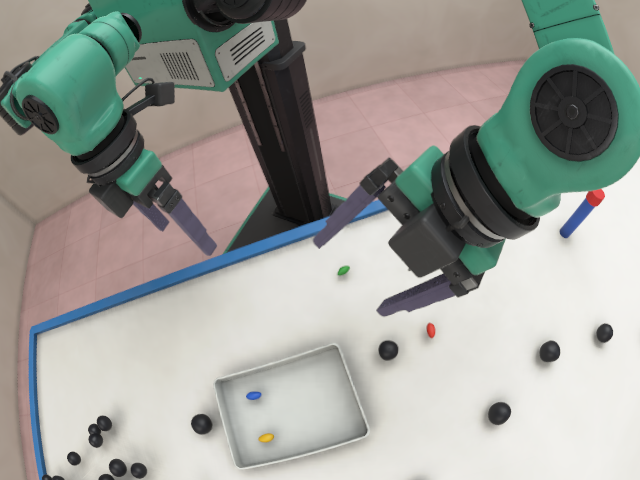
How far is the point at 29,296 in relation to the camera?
1445 millimetres

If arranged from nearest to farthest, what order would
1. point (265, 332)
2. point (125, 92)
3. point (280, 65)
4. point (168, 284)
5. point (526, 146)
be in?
point (526, 146), point (265, 332), point (168, 284), point (280, 65), point (125, 92)

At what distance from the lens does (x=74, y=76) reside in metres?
0.158

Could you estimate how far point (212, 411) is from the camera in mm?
389

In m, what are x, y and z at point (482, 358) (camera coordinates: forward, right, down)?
(0.377, 0.222, 0.162)

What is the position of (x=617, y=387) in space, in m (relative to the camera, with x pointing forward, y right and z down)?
(0.302, 0.462, 0.229)

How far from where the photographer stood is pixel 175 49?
36.8 centimetres

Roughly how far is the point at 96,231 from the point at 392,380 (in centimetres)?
190.1

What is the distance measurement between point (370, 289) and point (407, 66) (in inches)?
74.13

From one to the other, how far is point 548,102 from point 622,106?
33mm

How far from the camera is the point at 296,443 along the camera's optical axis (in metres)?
0.355

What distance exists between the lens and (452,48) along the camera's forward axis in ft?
5.752

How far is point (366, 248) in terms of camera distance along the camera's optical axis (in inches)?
19.09

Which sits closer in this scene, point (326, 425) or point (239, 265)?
point (326, 425)

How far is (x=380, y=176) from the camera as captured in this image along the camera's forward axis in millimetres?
207

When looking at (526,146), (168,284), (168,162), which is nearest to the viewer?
(526,146)

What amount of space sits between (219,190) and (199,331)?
1.249m

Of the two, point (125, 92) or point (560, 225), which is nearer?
point (560, 225)

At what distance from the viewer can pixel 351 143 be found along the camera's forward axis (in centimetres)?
162.4

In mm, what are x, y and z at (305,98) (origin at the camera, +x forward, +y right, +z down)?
(679, -33, -323)

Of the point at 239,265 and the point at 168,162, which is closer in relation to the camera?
the point at 239,265

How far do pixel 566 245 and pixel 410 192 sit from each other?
17.52 inches

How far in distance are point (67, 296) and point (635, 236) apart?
2.312m
